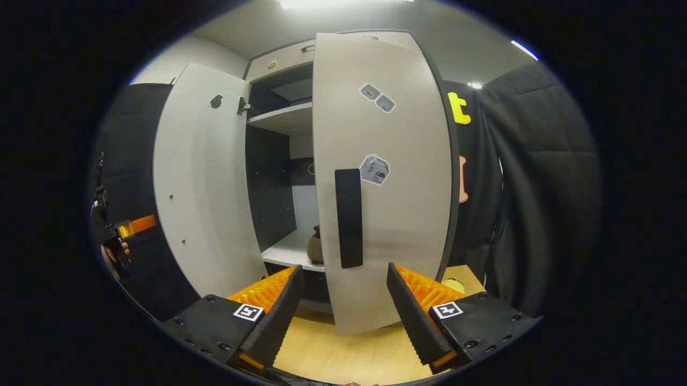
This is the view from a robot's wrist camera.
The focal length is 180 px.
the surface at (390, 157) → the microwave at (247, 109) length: not in view
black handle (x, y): (349, 217)
